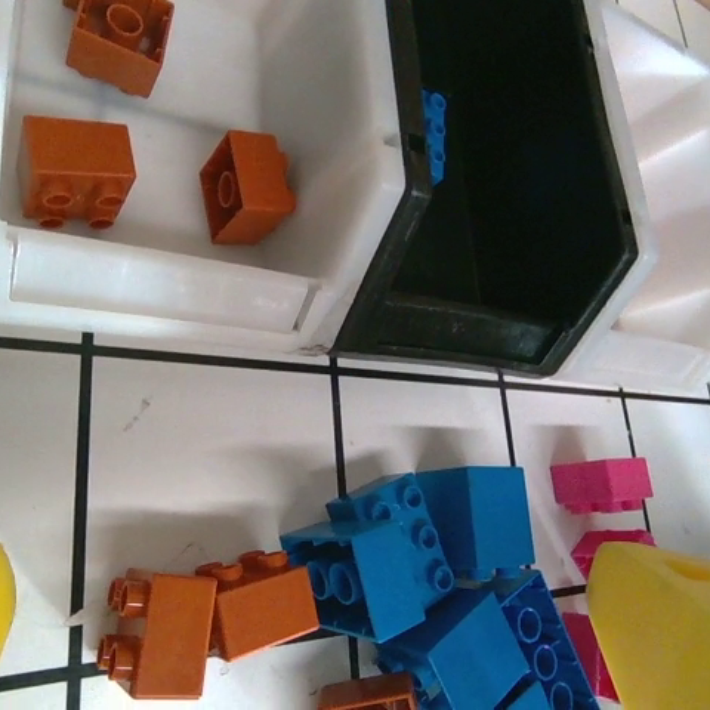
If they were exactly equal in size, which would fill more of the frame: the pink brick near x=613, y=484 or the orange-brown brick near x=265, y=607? the orange-brown brick
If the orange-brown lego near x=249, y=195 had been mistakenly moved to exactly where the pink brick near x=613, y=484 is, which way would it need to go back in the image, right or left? left
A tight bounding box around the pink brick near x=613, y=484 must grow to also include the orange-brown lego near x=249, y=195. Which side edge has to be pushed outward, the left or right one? left
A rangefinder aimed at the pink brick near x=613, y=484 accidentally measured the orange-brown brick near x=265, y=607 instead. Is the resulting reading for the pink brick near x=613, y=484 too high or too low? too low
